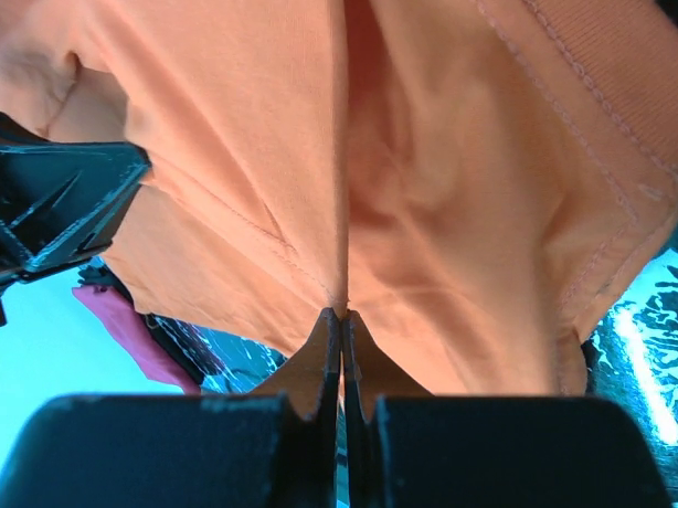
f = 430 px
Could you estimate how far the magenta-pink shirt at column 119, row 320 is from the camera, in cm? 61.7 cm
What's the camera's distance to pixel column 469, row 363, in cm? 17.2 cm
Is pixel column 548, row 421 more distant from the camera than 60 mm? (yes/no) no
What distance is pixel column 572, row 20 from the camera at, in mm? 95 mm
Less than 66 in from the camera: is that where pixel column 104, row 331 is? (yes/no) yes
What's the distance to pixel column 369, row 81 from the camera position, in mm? 138 mm
